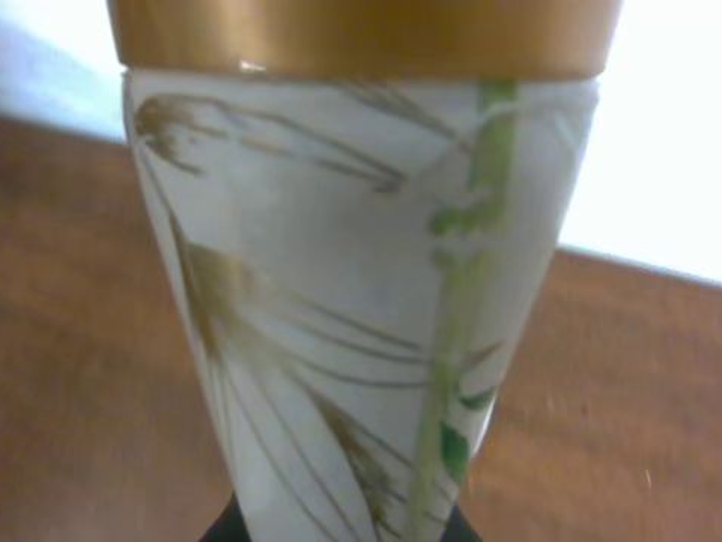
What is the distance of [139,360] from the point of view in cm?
29.7

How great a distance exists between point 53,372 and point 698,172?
1.214ft

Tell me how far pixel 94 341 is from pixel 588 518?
298mm

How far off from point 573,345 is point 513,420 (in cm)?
5.5

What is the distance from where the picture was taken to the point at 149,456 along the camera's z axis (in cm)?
26.8

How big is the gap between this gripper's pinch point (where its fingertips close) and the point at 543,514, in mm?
188

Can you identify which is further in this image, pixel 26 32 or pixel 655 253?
pixel 26 32

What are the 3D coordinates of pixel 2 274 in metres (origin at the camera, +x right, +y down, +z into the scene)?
(-0.263, 0.003, 0.341)

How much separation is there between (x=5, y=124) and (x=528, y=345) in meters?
0.477

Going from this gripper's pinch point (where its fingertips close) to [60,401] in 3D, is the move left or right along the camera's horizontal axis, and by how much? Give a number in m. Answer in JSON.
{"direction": "left", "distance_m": 0.179}

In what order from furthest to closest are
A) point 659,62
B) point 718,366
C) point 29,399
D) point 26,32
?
1. point 26,32
2. point 29,399
3. point 718,366
4. point 659,62

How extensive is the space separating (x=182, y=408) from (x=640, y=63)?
279 mm

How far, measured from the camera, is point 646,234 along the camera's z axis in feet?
0.879

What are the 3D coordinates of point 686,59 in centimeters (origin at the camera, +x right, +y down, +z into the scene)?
(11.9, -7.8, 18.4)

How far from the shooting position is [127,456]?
26.9 cm

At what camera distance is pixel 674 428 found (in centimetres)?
25.0

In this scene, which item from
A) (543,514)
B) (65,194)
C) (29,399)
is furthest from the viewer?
(65,194)

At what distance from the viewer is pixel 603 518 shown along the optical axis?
0.768 ft

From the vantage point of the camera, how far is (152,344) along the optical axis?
0.302 meters

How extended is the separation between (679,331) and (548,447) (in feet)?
0.325

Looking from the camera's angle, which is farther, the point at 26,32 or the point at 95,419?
the point at 26,32

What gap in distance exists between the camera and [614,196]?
25.3cm

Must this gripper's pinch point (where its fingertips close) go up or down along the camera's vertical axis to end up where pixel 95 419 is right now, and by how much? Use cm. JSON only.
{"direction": "down", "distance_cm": 5.4}

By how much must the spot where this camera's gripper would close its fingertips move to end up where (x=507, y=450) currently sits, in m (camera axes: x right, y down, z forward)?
(0.080, 0.057, 0.157)

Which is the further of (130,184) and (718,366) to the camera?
(130,184)

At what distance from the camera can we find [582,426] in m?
0.255

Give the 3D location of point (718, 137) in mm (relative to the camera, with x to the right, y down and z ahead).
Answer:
(146, -54, 206)
